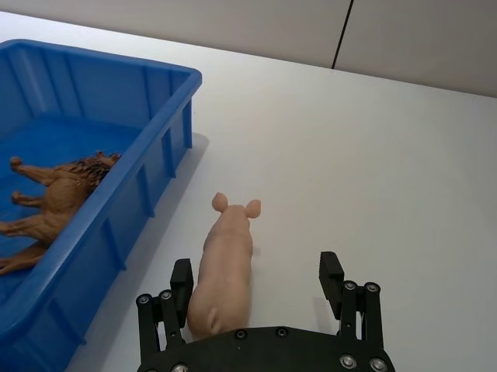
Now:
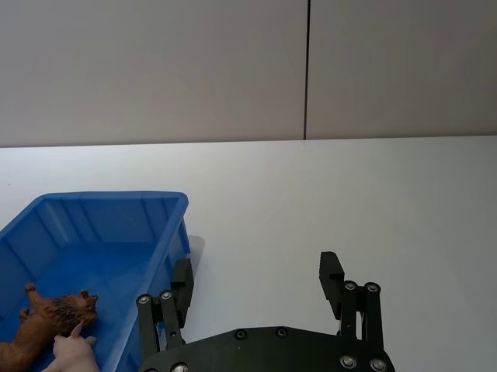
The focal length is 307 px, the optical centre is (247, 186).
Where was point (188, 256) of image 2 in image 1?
[189, 150]
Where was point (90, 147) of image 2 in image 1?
[85, 28]
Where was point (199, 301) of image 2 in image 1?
[196, 198]
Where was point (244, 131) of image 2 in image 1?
[267, 44]
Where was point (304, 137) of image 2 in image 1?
[333, 66]
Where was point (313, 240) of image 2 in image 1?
[334, 163]
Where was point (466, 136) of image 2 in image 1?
out of view
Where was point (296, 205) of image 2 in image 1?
[318, 126]
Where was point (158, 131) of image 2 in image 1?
[168, 24]
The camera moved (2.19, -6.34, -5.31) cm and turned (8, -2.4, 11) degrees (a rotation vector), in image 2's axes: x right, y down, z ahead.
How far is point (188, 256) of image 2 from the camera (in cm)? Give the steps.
Match in image 1: (189, 150)
Lens distortion: small
Without the rotation = (189, 150) rotated by (-8, 2.4, -11) degrees = (201, 203)
Disparity in y = 203 - 256 = -53 px
Pixels from centre = 203 - 186 = 17 px
Depth = (focal length · move down - pixels from centre · move ahead) / disparity = (307 · (-6.34) - 17 · (-5.31)) / (-53) = (-1946.38 - (-90.27)) / (-53) = -1856.11 / (-53) = 35.0 cm
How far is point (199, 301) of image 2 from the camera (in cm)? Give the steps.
Match in image 1: (196, 198)
Lens distortion: small
Without the rotation = (196, 198) rotated by (-8, 2.4, -11) degrees = (216, 249)
Disparity in y = 249 - 301 = -52 px
Pixels from centre = 249 - 186 = 63 px
Depth = (focal length · move down - pixels from centre · move ahead) / disparity = (307 · (-6.34) - 63 · (-5.31)) / (-52) = (-1946.38 - (-334.53)) / (-52) = -1611.85 / (-52) = 31.0 cm
